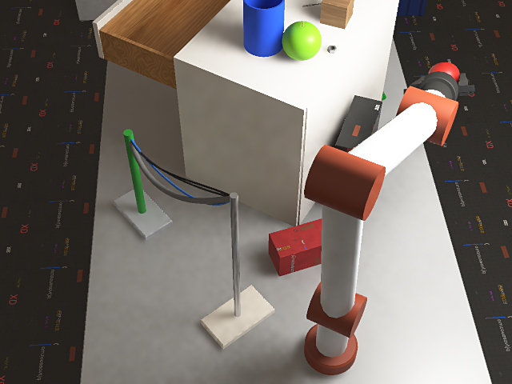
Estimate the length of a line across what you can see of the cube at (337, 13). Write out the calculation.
Physical size ≈ 6.1 cm
Edge pixels: (321, 11), (351, 15)
Size in the image = √((351 − 321)² + (15 − 11)²) = 30 px
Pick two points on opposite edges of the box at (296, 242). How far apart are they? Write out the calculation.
Physical size ≈ 8.9 cm
Edge pixels: (292, 227), (304, 268)
Size in the image = √((304 − 292)² + (268 − 227)²) = 43 px
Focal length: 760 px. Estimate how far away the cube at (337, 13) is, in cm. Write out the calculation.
Distance from the camera = focal length × physical size ÷ size in the image = 760 × 6.1 ÷ 30 = 154.5 cm
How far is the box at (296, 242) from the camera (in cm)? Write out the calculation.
Distance from the camera = focal length × physical size ÷ size in the image = 760 × 8.9 ÷ 43 = 157.3 cm
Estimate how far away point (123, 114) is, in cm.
187.8
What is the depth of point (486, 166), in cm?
267.4
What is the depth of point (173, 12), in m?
1.74
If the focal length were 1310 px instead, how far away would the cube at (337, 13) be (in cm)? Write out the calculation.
Distance from the camera = focal length × physical size ÷ size in the image = 1310 × 6.1 ÷ 30 = 266.4 cm
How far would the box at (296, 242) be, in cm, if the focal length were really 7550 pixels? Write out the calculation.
Distance from the camera = focal length × physical size ÷ size in the image = 7550 × 8.9 ÷ 43 = 1562.7 cm
